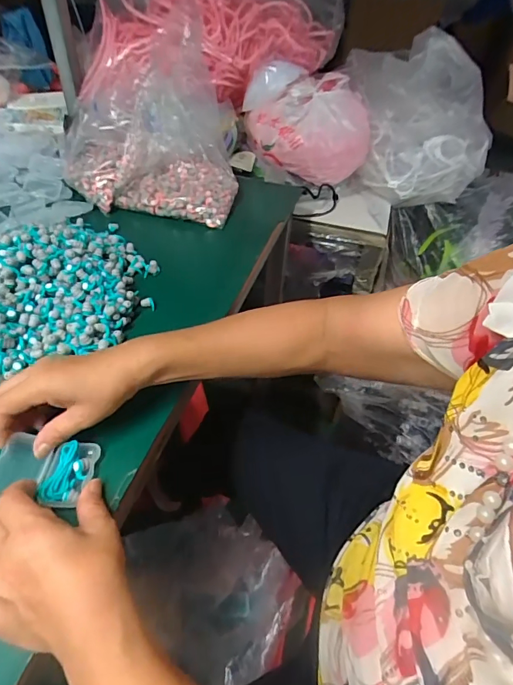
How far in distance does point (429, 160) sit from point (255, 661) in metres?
0.944

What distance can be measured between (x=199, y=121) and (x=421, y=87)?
0.484m

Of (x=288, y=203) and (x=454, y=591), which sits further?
(x=288, y=203)

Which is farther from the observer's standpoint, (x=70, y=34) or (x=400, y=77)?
(x=400, y=77)

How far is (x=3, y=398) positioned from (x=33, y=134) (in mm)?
622

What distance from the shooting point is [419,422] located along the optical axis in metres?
0.848

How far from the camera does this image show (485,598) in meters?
0.206

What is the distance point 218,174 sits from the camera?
0.711m

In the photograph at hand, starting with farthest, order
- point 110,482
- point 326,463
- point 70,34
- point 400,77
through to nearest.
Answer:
point 400,77
point 70,34
point 326,463
point 110,482

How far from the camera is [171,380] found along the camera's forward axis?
37.2 centimetres

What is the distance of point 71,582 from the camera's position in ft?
0.804

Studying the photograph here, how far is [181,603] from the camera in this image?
692 millimetres

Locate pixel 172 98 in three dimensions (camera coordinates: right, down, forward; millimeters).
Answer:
(-130, -379, 636)

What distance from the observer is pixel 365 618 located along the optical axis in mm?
309

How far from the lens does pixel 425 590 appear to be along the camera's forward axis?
0.240 meters

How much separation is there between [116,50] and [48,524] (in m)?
0.856

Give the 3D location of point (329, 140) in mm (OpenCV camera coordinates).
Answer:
(141, -391, 792)

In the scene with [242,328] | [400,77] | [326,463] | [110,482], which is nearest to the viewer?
[110,482]

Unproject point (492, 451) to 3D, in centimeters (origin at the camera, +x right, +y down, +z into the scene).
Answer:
(14.4, 6.6, 25.0)

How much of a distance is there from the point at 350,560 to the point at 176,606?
1.481 feet

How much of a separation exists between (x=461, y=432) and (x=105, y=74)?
0.770m

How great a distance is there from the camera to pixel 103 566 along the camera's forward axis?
0.259m
